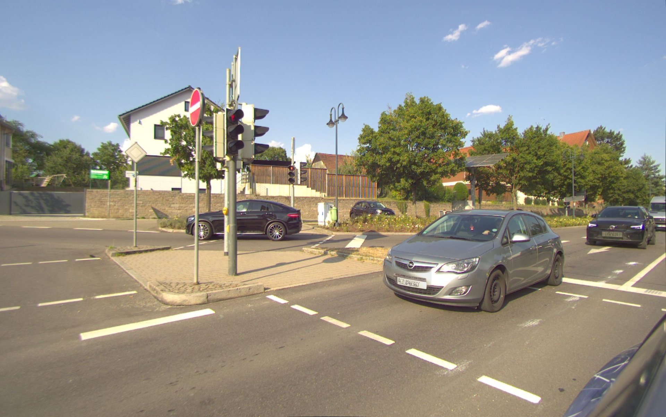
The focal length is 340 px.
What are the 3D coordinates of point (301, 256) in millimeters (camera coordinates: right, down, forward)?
(-751, 1374, 9439)

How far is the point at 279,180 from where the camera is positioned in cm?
3530

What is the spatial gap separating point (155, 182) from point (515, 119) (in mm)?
31168

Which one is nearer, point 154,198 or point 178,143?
point 178,143

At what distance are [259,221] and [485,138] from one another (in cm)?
2158

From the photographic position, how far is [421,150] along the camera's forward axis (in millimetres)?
19965

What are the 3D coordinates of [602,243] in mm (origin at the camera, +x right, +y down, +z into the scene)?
(11485, 1547, 14454)

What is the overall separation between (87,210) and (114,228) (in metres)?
11.8

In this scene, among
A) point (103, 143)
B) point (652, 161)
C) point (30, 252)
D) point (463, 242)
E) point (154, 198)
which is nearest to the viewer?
point (463, 242)

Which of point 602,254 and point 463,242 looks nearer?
point 463,242

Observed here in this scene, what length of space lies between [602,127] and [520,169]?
167 ft

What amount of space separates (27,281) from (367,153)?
60.1 feet

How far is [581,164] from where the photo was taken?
3229 cm

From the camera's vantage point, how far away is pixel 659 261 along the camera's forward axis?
9482mm

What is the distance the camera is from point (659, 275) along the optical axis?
7.54 meters

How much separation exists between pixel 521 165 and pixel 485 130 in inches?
169

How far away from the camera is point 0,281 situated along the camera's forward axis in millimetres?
6281

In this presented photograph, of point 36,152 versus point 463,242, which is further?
point 36,152

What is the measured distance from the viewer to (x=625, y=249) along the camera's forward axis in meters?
12.1

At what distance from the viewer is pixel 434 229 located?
651cm

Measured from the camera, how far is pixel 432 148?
20.2 meters

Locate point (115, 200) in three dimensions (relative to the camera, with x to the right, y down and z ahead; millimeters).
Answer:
(-16591, -323, 26785)

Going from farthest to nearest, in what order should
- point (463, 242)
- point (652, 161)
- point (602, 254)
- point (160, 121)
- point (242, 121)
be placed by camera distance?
point (652, 161)
point (160, 121)
point (602, 254)
point (242, 121)
point (463, 242)
